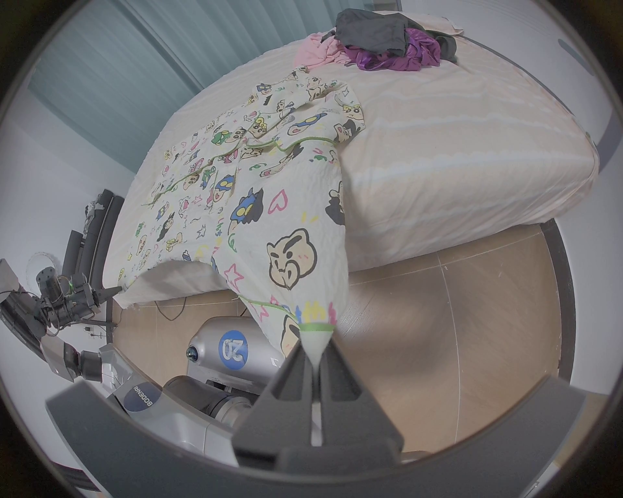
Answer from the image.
depth reading for point (189, 149) (millimetres) = 382
lens-to-point (189, 278) distance (millimetres) = 308
point (360, 337) → point (424, 293) length (millimetres) = 255
